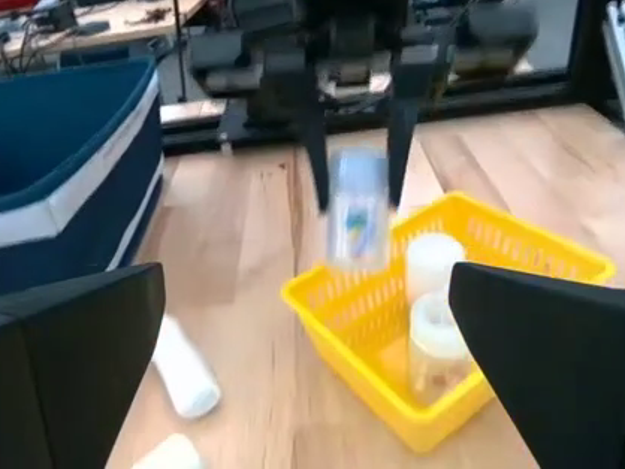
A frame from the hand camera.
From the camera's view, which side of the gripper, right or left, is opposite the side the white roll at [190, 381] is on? Right.
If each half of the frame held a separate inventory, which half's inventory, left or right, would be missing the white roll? Right.
